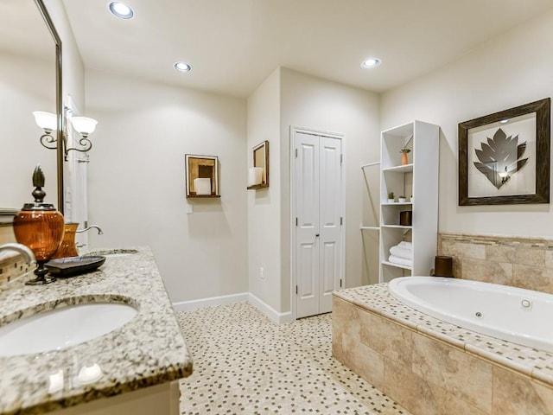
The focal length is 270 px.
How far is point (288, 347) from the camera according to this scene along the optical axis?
2316 millimetres

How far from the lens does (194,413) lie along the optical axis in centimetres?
157

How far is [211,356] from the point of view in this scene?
2.18m

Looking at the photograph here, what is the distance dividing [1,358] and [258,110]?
10.2 ft

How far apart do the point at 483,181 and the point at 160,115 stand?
3337 mm

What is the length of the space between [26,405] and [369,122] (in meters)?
3.62

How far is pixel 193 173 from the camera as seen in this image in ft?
10.5

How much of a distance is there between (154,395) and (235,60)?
280 cm

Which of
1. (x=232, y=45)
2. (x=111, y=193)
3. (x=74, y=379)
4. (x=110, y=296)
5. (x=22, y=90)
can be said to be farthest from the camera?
(x=111, y=193)

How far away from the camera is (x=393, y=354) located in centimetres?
167

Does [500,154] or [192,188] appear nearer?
[500,154]

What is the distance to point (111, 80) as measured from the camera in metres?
2.84

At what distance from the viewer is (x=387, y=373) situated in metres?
1.70

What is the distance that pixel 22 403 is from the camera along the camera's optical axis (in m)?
0.41

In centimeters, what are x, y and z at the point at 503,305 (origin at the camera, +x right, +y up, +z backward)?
(176, -76, -208)

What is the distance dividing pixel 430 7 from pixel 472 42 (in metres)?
0.75

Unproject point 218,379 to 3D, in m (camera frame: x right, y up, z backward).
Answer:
(-0.41, -1.22, -1.90)

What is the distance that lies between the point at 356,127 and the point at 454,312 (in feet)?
7.17

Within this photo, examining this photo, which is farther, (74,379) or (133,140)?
(133,140)

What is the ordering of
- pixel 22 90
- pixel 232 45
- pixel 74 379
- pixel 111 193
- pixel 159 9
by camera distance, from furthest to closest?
pixel 111 193 > pixel 232 45 > pixel 159 9 > pixel 22 90 > pixel 74 379

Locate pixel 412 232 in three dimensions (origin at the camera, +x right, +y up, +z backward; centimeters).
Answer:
(132, -24, -261)

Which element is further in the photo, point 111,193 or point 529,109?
point 111,193

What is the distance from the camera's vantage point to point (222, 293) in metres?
3.40
